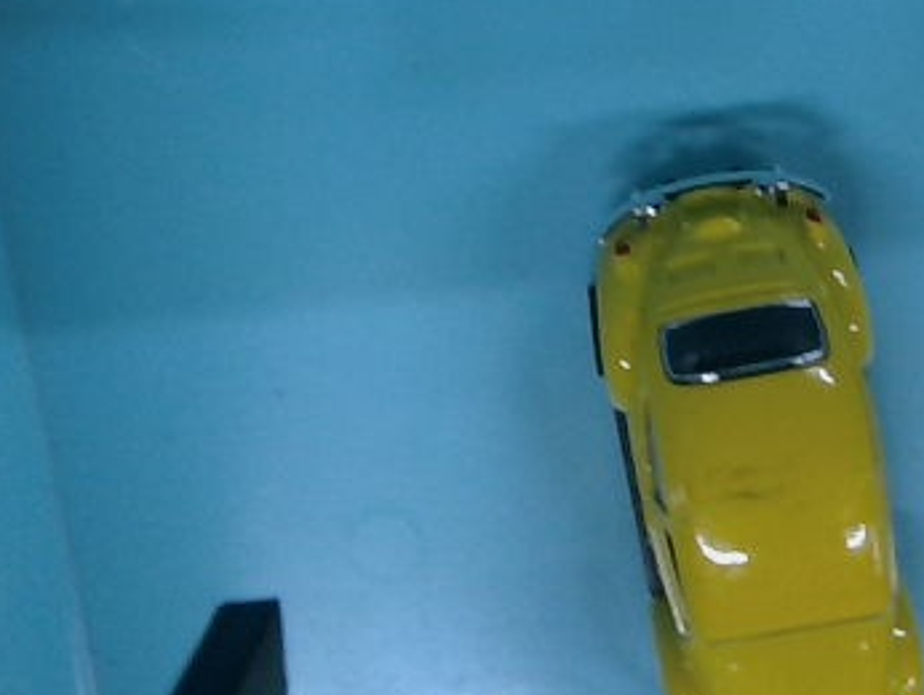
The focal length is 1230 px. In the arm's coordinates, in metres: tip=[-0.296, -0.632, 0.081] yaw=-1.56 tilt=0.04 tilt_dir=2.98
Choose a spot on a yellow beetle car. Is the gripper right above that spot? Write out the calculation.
Yellow beetle car: at (754, 469)
Spot straight below the gripper: (625, 489)
Offset right in the image ~ 0.021 m
Offset up in the image ~ 0.007 m
Image right, in the arm's axes = (cos(yaw), sin(yaw)) = (cos(-1.56), sin(-1.56)) = (0.011, -1.000)
Image up, in the arm's axes = (-sin(yaw), cos(yaw)) = (1.000, 0.011)
Move = offset right * image right + offset up * image up = 0.021 * (0.011, -1.000) + 0.007 * (1.000, 0.011) = (0.007, -0.021) m
New position = tip + move = (-0.296, -0.632) + (0.007, -0.021) = (-0.289, -0.653) m
Length of the move = sqrt(0.007**2 + (-0.021)**2) = 0.022 m
Lined up (within 0.02 m)? 0.022 >= 0.02, so no
